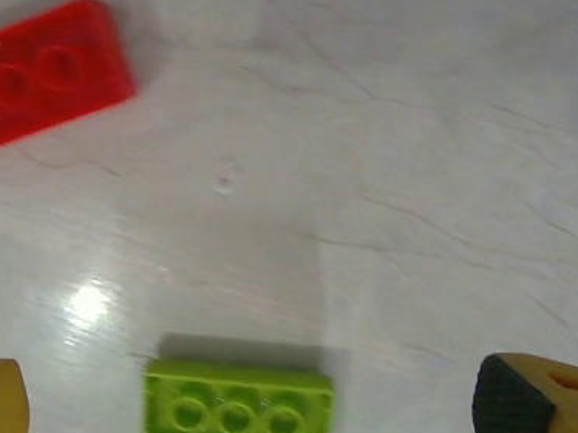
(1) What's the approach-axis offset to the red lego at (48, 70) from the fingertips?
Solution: ~0.103 m
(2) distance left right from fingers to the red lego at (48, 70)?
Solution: 0.058 m to the left
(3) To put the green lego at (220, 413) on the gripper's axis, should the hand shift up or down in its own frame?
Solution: down
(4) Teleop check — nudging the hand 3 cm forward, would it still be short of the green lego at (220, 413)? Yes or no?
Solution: yes
